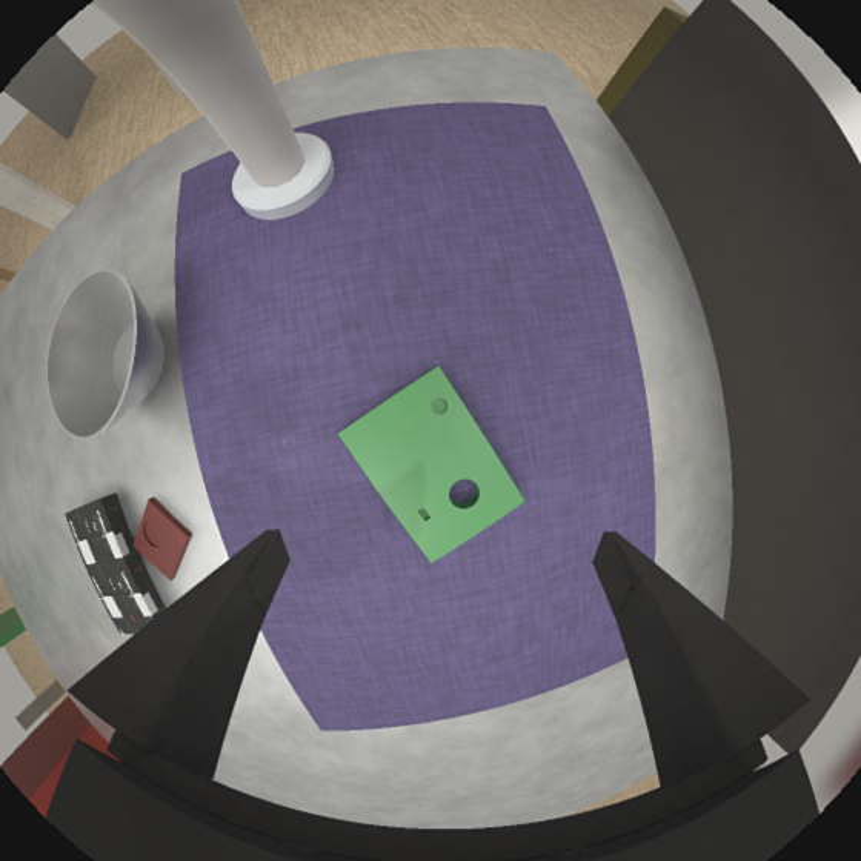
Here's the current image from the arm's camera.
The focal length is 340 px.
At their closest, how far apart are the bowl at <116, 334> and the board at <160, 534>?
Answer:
3.1 inches
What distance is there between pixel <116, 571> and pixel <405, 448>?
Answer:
12.6 inches
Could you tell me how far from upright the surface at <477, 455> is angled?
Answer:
90°
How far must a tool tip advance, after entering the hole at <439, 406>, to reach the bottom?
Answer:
0.2 inches
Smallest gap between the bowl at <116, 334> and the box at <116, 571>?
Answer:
3.1 inches
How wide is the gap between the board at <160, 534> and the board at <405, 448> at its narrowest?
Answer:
6.8 inches
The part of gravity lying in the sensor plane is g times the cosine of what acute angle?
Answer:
84°
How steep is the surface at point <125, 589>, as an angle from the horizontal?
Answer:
0°
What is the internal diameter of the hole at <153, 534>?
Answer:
1.1 inches
